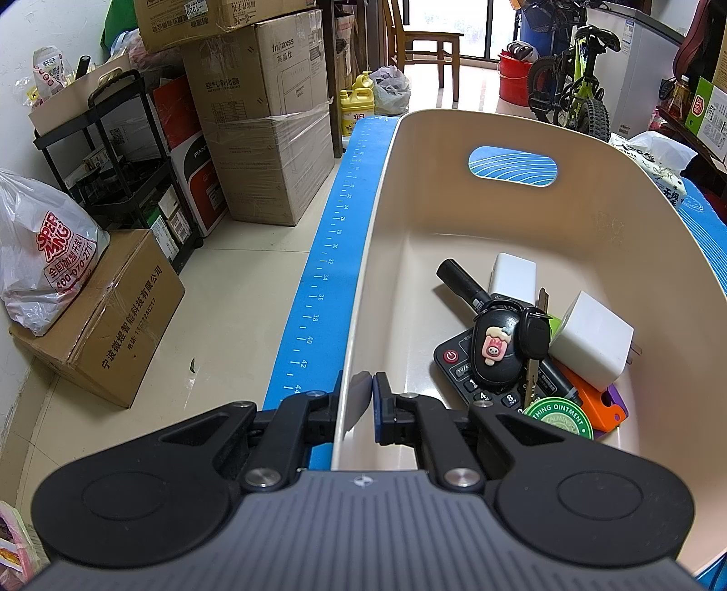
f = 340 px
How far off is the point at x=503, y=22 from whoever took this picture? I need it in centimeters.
197.1 centimeters
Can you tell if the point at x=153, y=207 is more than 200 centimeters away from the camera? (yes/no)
no
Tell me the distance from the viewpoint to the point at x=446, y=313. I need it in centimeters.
25.1 centimeters
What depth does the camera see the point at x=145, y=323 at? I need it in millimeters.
713 millimeters
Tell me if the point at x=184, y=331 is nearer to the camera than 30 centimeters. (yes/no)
no
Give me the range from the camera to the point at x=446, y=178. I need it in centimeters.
27.0 centimeters
